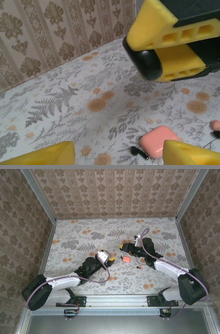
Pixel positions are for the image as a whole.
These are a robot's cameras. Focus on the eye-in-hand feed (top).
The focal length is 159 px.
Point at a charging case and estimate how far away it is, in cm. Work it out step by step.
Position in the image: (159, 140)
Edge pixels: (145, 151), (170, 129)
Span in pixels = √((170 - 145)² + (151 - 129)²) = 33 px
Physical span ≈ 5.8 cm
Depth = focal length × physical span / span in pixels = 159 × 5.8 / 33 = 27.9 cm
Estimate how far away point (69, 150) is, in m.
0.08
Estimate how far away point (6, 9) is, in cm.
43.8
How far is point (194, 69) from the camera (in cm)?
16.2
